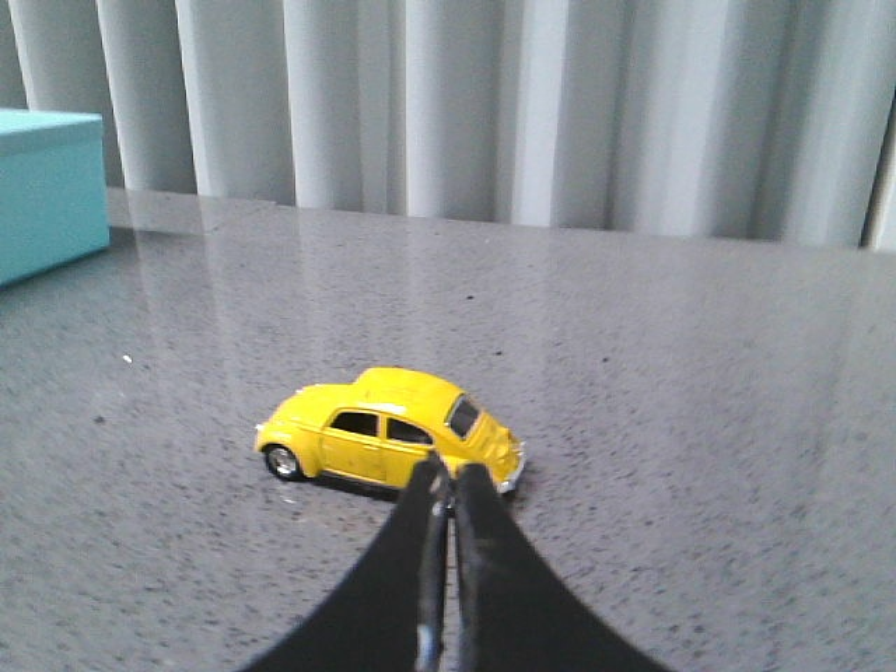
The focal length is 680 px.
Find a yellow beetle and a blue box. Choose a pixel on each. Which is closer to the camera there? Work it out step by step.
Yellow beetle: pixel (366, 430), depth ≈ 26.4 cm
Blue box: pixel (53, 220), depth ≈ 51.2 cm
Comparison: 26.4 < 51.2
Closer: yellow beetle
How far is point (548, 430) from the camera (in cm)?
31.6
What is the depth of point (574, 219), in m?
0.661
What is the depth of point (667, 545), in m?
0.246
